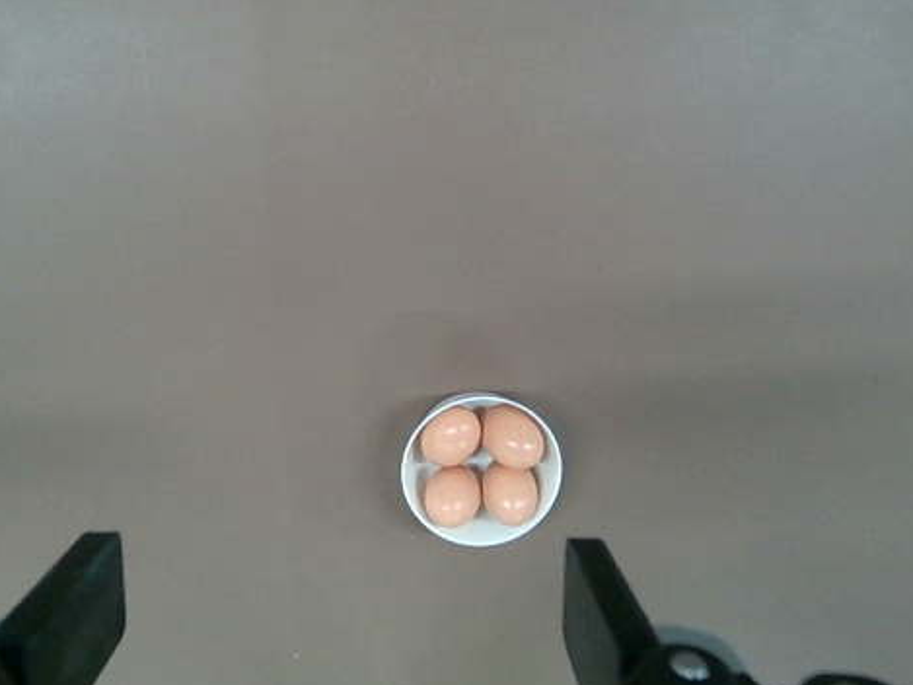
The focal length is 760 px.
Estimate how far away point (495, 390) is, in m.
0.588
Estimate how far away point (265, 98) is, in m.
0.545
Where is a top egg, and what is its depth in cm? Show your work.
Pixel: (454, 432)
Opposite edges: (423, 452), (480, 423)
Size in the image = √((480 - 423)² + (452 - 423)²) = 64 px
True size ≈ 4.7 cm
Distance = focal length × true size / size in the image = 760 × 4.7 / 64 = 55.8 cm
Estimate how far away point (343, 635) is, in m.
0.628
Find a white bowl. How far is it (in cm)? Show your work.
Pixel: (483, 530)
Opposite edges: (401, 469), (561, 469)
Size in the image = 561 - 401 = 160 px
True size ≈ 11.8 cm
Distance = focal length × true size / size in the image = 760 × 11.8 / 160 = 56.0 cm
